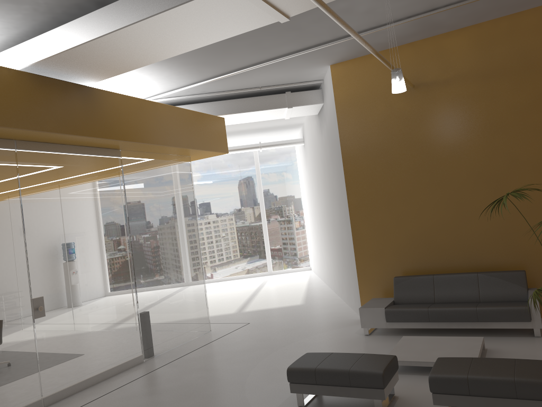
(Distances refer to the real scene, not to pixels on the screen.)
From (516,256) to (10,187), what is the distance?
23.0 feet

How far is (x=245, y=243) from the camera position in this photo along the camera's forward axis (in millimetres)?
16230

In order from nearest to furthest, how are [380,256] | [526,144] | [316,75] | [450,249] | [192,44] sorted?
1. [192,44]
2. [526,144]
3. [450,249]
4. [380,256]
5. [316,75]

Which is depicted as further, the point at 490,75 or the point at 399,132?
the point at 399,132

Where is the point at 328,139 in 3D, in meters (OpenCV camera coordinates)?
(1.16, -1.29, 9.45)

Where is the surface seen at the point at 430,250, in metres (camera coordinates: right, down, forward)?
(2.59, 0.77, 7.61)

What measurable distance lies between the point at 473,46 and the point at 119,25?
17.4ft

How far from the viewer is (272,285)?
13.6m

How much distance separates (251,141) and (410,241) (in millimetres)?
8464

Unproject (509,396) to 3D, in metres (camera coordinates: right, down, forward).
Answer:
(1.93, 1.56, 3.78)

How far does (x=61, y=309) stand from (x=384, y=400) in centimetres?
412

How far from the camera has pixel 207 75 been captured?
8049mm

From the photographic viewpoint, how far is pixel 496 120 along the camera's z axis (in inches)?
279

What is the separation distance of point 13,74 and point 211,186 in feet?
36.1

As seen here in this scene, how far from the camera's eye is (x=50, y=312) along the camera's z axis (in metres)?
5.92

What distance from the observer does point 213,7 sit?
452cm

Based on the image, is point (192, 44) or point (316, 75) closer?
point (192, 44)

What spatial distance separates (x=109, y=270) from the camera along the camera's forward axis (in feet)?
22.4

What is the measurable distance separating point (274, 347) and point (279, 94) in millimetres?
4977

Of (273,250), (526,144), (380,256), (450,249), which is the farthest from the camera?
(273,250)

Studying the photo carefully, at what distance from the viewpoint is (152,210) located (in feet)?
25.4

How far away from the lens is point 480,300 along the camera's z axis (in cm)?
680

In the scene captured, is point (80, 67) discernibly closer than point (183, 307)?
Yes
